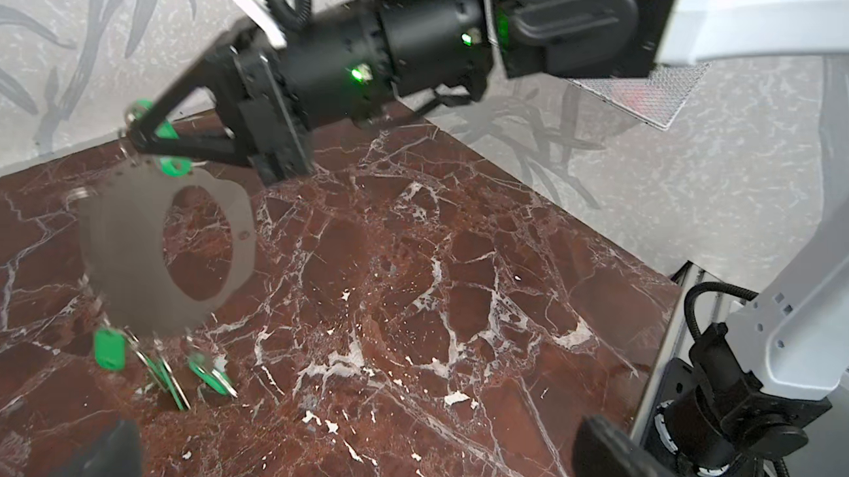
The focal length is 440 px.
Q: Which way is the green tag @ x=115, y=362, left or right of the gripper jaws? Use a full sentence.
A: The side of the gripper that the green tag @ x=115, y=362 is on is the left.
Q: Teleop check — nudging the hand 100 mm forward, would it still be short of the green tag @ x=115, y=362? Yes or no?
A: Yes.
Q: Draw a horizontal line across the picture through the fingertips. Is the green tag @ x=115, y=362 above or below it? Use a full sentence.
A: In the picture, the green tag @ x=115, y=362 is above the fingertips.
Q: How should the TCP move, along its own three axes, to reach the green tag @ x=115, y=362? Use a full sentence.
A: The gripper should go 227 mm left, 233 mm down and 247 mm forward.
